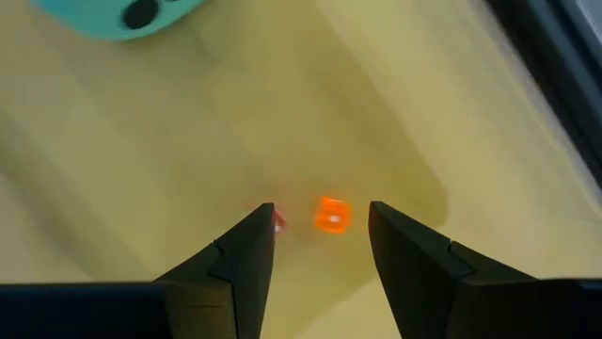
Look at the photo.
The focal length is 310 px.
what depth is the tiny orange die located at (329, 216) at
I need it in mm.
158 mm.
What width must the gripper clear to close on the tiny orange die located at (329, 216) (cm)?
1.9 cm.
